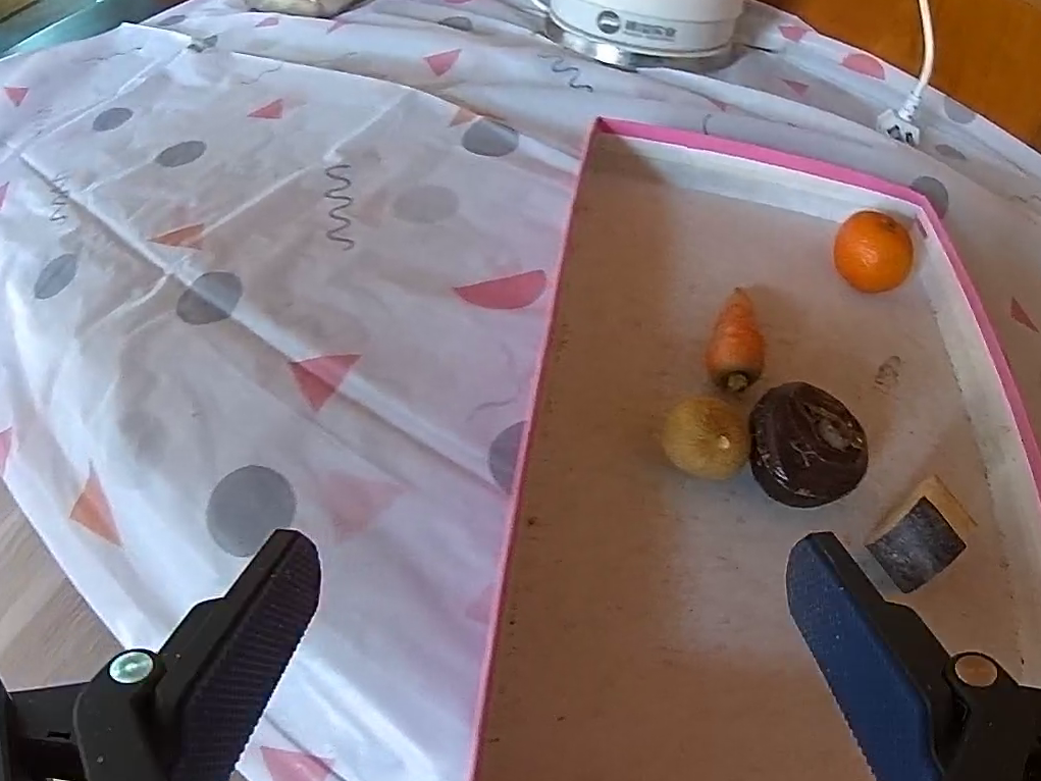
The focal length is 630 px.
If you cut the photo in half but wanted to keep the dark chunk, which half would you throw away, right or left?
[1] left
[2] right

[1]

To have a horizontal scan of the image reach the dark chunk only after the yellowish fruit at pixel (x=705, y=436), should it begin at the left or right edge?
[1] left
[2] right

[1]

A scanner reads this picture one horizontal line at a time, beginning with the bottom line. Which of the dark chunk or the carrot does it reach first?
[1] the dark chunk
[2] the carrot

[1]

